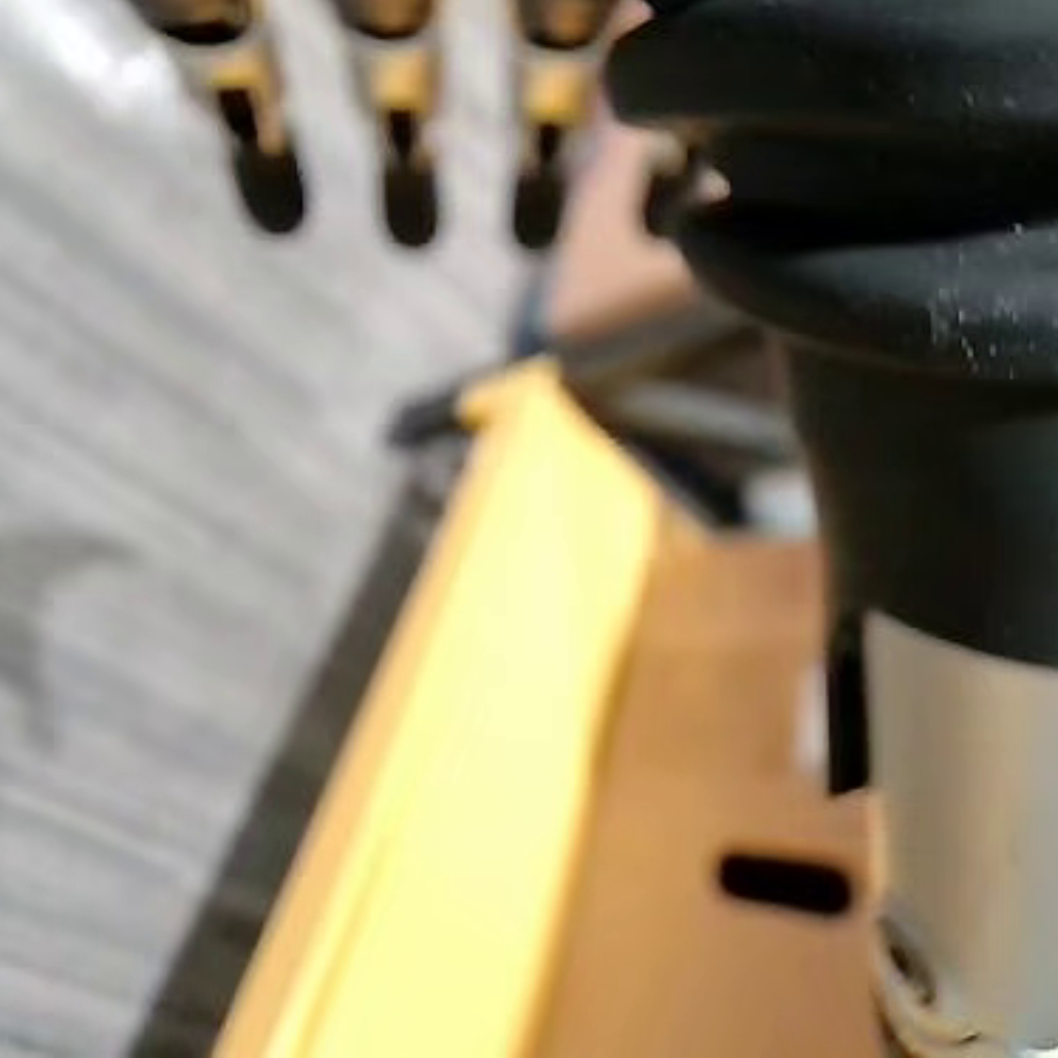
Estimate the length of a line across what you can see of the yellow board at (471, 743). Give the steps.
Actual span ≈ 16.1 cm
Opposite edges: (365, 703), (592, 790)
Span in the image = sqrt((592 - 365)^2 + (790 - 703)^2) = 243 px
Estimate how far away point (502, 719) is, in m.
0.54
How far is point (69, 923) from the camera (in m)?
0.55
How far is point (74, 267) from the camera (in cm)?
64.1
